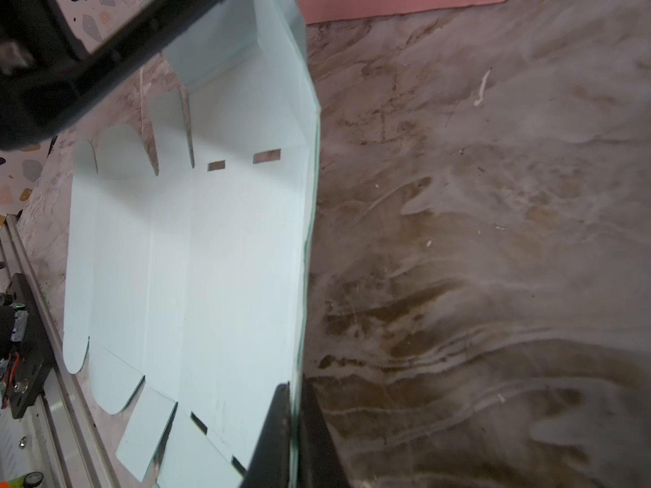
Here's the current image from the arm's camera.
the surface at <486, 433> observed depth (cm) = 11.2
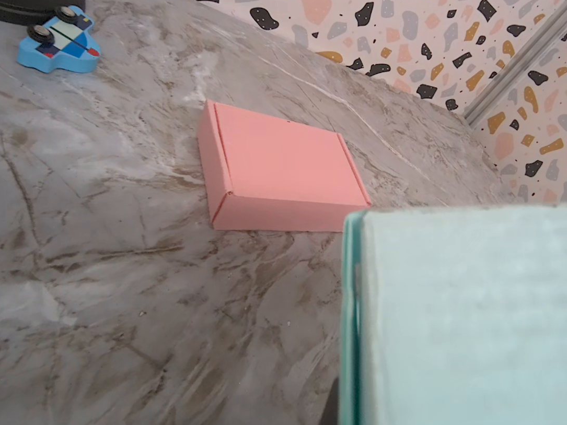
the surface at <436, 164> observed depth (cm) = 57.5
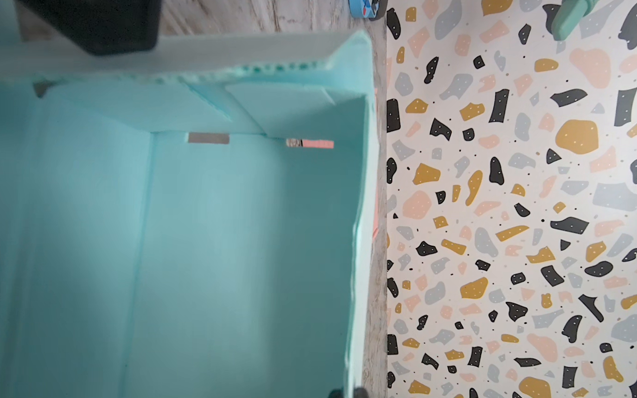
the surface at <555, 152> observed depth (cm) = 52.1
